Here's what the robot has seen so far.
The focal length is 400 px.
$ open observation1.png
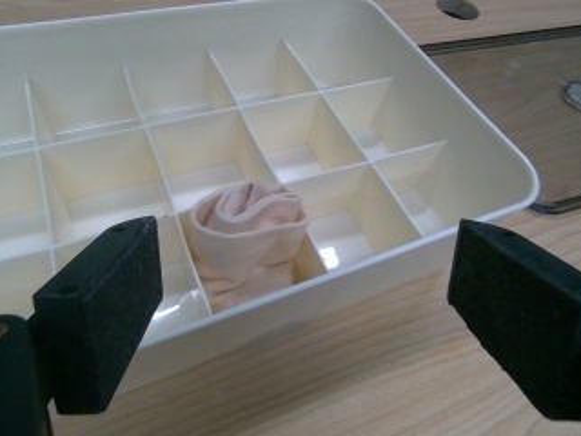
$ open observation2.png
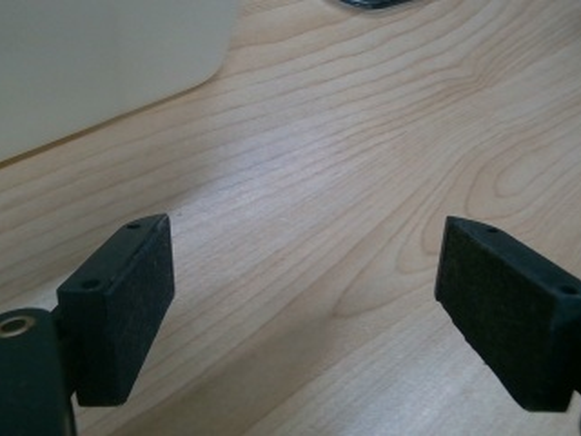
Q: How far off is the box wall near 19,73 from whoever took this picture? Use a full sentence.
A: The photo places the box wall near 19,73 at a depth of 92 mm.
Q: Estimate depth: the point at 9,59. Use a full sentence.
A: The distance from the camera to the point at 9,59 is 88 mm.
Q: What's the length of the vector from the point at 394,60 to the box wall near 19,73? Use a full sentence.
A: The point at 394,60 and the box wall near 19,73 are 162 mm apart.
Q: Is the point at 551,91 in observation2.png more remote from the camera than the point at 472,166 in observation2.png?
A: Yes
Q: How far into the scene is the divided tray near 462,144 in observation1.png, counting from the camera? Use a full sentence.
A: The range from the camera to the divided tray near 462,144 in observation1.png is 241 mm.
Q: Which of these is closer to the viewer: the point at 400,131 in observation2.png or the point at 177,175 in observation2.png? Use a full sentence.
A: In the comparison between the point at 400,131 in observation2.png and the point at 177,175 in observation2.png, the closer to the camera is the point at 177,175 in observation2.png.
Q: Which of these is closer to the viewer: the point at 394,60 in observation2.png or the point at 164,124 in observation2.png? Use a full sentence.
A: Of the point at 394,60 in observation2.png and the point at 164,124 in observation2.png, the lower depth value goes to the point at 164,124 in observation2.png.
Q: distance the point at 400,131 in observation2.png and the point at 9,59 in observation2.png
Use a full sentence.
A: The direct distance between the point at 400,131 in observation2.png and the point at 9,59 in observation2.png works out to 144 mm.
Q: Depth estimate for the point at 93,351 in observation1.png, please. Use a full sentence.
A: In camera coordinates, the point at 93,351 in observation1.png has a depth of 63 mm.
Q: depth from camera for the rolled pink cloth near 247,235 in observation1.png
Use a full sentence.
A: From where the picture was taken, the rolled pink cloth near 247,235 in observation1.png is about 171 mm away.
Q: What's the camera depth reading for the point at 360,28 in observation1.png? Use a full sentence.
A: Looking through the camera, the point at 360,28 in observation1.png is about 292 mm away.
